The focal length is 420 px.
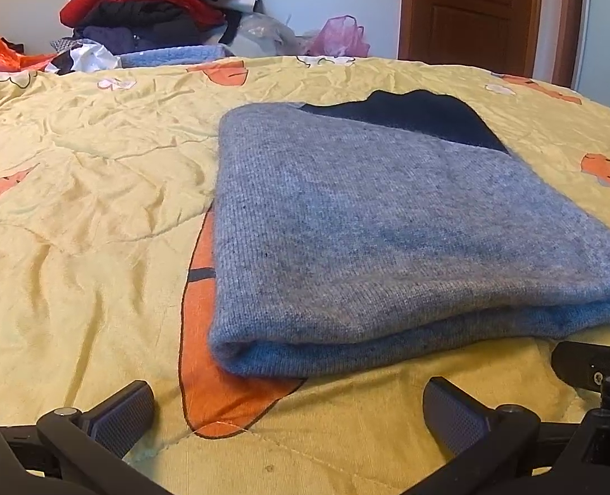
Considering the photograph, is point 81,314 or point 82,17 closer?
point 81,314

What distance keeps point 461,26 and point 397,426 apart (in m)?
2.526

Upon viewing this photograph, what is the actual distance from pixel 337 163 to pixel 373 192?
29 mm

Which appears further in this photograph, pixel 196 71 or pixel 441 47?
pixel 441 47

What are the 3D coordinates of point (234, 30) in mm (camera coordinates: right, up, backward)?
(-308, 1000, -1714)

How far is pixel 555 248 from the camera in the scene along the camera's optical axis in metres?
0.176

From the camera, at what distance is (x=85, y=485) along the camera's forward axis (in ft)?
0.206

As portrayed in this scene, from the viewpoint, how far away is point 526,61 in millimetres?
2171

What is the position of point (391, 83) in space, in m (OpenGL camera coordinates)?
(0.122, 0.232, -0.551)

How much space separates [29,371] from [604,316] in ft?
0.861

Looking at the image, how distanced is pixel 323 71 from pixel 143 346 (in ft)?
1.717

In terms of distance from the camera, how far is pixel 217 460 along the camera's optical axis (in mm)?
122

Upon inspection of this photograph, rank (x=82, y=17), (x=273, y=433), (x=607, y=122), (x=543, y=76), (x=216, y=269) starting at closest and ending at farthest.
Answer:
(x=273, y=433) → (x=216, y=269) → (x=607, y=122) → (x=82, y=17) → (x=543, y=76)

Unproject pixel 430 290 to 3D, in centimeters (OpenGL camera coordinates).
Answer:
(4.7, -1.6, -15.2)

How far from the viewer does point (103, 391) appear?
0.142 m

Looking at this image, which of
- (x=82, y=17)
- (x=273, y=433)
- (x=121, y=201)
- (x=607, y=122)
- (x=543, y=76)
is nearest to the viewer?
(x=273, y=433)

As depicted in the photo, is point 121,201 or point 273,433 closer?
point 273,433

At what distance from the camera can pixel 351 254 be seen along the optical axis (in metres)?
0.178

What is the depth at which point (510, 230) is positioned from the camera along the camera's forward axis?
0.186 metres

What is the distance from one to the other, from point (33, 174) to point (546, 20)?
9.013ft

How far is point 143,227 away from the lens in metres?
0.236

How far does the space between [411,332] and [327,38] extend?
206.1 centimetres

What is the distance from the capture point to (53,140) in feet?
1.223
